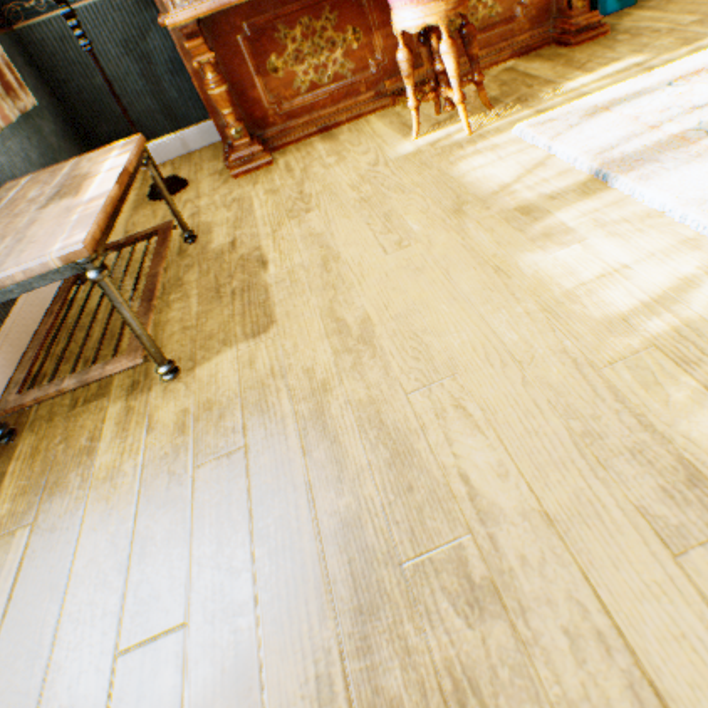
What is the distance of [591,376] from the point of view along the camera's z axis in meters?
1.31

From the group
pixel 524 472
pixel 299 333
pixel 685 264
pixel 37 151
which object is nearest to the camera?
pixel 524 472

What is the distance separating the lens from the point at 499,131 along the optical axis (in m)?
2.61

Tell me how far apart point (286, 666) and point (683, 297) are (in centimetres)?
130

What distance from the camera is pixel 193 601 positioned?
1.23 m

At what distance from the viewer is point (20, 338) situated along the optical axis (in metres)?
2.34

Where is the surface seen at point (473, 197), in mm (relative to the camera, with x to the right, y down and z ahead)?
(510, -665, 2183)

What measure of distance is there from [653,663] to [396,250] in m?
1.52

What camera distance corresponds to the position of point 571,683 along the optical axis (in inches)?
35.0

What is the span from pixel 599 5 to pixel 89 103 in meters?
3.71

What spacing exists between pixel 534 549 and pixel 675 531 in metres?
0.26

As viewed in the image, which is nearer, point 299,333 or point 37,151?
point 299,333

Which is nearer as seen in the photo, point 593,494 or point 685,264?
point 593,494

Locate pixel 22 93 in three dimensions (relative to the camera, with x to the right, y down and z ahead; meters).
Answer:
(-1.84, -1.47, 3.00)

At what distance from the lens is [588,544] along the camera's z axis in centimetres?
103

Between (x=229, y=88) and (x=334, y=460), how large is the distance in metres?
2.75

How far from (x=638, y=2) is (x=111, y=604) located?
15.4 ft

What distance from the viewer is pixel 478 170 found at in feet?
7.73

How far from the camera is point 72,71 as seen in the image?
3696 mm

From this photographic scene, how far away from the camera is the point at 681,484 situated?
41.3 inches

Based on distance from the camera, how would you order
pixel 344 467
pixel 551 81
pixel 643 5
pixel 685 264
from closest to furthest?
1. pixel 344 467
2. pixel 685 264
3. pixel 551 81
4. pixel 643 5

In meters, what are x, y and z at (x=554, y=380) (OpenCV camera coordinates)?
(0.51, 0.06, 1.34)
